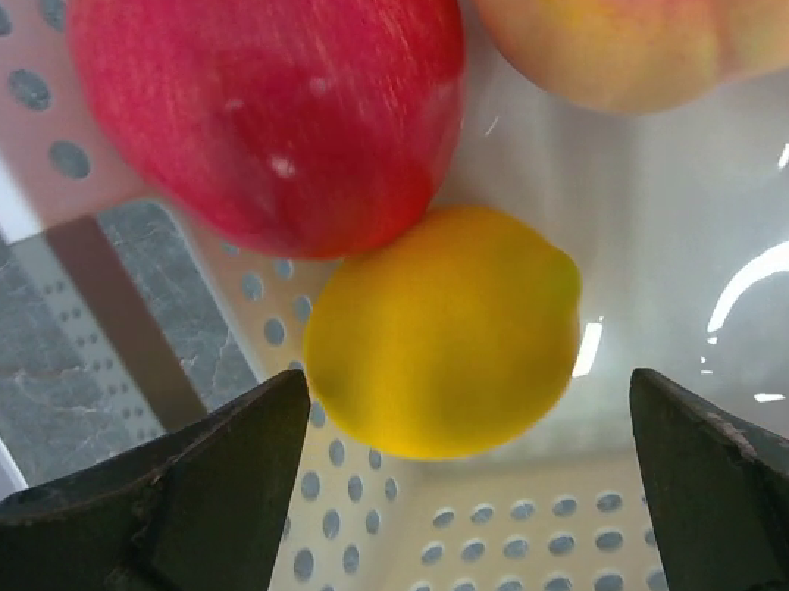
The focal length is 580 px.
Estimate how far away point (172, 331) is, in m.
0.224
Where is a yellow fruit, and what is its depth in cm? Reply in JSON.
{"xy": [444, 332], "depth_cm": 12.7}
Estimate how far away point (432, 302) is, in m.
0.127
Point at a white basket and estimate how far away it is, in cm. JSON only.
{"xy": [673, 208], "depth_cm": 15.9}
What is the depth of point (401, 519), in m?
0.200
